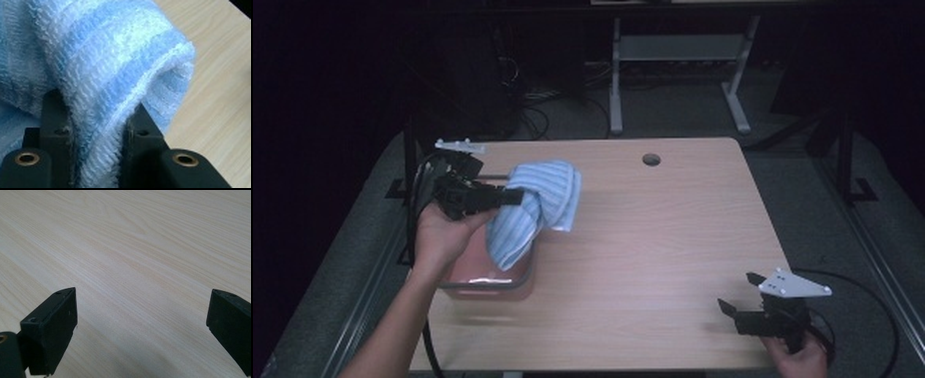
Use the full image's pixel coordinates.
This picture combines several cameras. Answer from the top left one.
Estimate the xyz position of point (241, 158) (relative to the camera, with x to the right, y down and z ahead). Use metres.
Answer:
(0.147, 0.084, 0.428)

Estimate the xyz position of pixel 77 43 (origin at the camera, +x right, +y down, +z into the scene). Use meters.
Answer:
(-0.015, -0.015, 0.089)

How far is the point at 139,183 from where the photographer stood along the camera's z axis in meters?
0.082

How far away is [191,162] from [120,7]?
2.07 inches

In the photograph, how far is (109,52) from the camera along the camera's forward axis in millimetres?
89

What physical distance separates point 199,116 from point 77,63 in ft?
1.206

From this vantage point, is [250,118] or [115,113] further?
[250,118]

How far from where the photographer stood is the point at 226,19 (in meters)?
0.582

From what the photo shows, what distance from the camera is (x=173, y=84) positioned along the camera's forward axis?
11.8 cm

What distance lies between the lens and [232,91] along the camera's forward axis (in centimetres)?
48.9

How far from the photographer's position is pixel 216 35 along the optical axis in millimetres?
547

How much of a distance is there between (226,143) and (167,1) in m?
0.261

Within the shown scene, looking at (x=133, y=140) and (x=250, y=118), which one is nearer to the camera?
(x=133, y=140)

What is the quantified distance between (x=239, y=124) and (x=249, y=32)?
207mm

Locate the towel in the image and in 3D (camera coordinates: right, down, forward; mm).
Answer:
(73, 58), at (-16, -11, 88)

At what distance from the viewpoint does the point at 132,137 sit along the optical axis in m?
0.080

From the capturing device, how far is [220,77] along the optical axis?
494 millimetres

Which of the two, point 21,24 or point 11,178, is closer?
point 11,178
